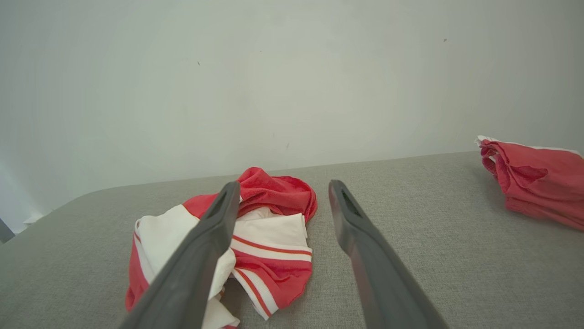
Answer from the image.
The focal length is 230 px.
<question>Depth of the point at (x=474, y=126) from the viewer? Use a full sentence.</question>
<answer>The distance between the camera and the point at (x=474, y=126) comes out to 53.8 cm.</answer>
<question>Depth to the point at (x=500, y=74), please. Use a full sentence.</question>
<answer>From where the picture was taken, the point at (x=500, y=74) is about 48.6 cm away.</answer>
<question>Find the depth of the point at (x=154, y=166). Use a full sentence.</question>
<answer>The point at (x=154, y=166) sits 71.5 cm from the camera.</answer>
